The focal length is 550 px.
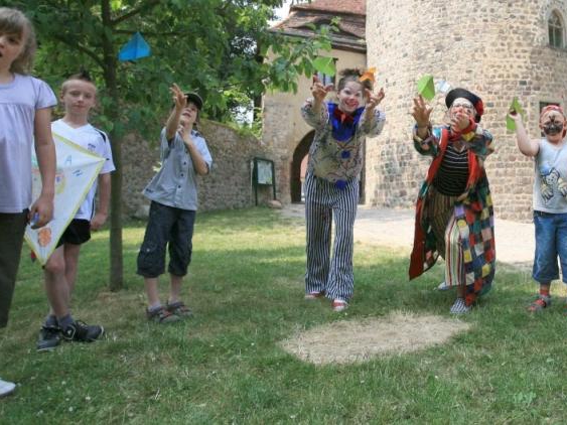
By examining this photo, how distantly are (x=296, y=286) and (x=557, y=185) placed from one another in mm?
2499

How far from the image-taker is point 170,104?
187 inches

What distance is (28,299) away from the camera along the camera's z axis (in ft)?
16.6

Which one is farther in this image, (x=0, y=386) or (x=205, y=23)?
(x=205, y=23)

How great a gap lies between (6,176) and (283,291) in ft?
9.79

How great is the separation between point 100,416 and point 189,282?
11.1 ft

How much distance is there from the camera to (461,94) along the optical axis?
4.28m

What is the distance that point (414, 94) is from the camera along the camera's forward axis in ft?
57.6

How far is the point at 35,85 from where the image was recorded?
109 inches

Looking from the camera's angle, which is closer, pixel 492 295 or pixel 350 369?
pixel 350 369

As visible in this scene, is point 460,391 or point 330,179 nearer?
point 460,391

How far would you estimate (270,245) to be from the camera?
9305 millimetres

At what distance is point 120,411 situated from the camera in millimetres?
2482

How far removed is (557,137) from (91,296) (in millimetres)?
4258

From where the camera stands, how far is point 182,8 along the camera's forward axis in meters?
4.45

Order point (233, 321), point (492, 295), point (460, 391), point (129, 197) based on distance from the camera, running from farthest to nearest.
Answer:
point (129, 197) → point (492, 295) → point (233, 321) → point (460, 391)

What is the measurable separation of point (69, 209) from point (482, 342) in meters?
2.69

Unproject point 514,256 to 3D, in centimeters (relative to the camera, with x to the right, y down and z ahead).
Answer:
(342, 65, 813)

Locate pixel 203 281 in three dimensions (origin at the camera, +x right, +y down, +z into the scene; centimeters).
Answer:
(-85, 73, 584)

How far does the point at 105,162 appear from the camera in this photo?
379 cm

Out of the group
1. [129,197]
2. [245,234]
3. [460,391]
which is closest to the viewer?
[460,391]

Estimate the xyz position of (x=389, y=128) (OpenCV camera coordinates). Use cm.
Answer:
(356, -283, 1842)

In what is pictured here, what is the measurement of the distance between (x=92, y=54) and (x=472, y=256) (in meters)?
3.80
